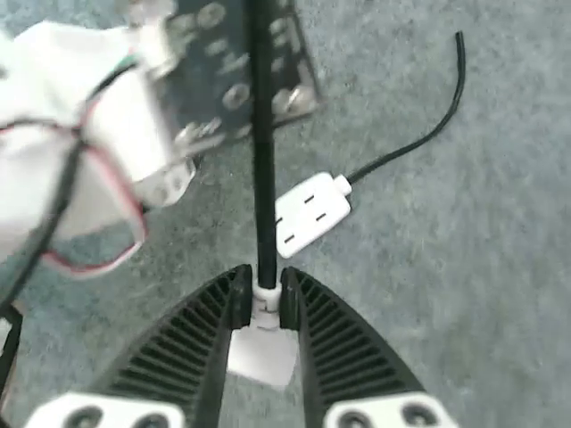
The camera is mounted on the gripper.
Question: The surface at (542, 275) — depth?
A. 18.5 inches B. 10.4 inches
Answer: B. 10.4 inches

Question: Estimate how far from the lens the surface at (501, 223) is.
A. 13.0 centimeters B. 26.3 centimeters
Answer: B. 26.3 centimeters

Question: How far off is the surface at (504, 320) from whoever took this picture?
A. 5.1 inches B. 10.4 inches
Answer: B. 10.4 inches

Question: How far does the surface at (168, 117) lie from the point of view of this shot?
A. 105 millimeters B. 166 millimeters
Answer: A. 105 millimeters

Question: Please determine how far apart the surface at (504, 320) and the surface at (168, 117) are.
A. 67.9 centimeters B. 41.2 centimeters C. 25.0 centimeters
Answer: C. 25.0 centimeters

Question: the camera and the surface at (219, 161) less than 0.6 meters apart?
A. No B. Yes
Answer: B. Yes

